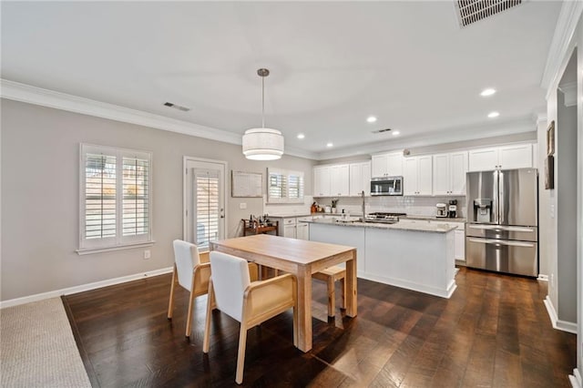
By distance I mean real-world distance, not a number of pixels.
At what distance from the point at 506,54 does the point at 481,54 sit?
24 cm

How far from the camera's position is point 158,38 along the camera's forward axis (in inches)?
87.5

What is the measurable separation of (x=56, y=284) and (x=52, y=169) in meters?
1.50

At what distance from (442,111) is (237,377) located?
14.5ft

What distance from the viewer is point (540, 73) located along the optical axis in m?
2.83

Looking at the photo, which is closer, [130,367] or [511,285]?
[130,367]

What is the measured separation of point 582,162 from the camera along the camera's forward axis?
170 cm

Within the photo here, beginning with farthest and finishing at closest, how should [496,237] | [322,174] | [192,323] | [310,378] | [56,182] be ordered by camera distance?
[322,174] → [496,237] → [56,182] → [192,323] → [310,378]

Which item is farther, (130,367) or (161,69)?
(161,69)

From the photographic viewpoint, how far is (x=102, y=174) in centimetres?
372

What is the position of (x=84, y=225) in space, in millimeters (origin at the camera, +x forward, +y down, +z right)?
(3555, 431, -2843)

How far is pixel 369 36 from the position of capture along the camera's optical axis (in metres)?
2.21

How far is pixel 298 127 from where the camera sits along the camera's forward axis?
5027 millimetres

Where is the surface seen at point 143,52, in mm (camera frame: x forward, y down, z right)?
(2432, -1329, -1389)

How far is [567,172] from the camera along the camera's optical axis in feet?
8.21

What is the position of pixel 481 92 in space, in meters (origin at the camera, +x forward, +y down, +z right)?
(3.36, -1.32, 2.46)

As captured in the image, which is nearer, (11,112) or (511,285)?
(11,112)

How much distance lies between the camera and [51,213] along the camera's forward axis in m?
3.34

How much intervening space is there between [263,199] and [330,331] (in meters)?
3.99

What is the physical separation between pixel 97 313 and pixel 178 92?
9.13 ft

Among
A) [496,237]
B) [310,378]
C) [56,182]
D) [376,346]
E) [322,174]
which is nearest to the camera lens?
[310,378]

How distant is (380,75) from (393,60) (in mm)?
305

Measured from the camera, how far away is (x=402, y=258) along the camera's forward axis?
3684mm
